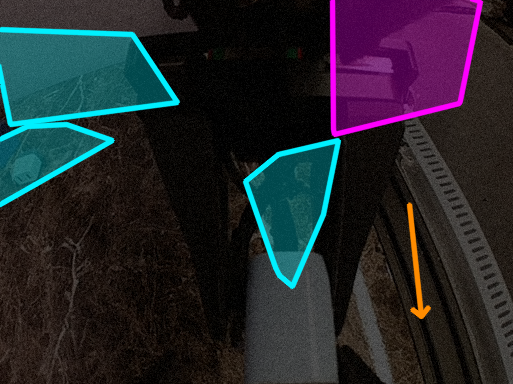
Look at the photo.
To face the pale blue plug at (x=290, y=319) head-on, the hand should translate 1 centimetre to the right and 2 centimetres up.
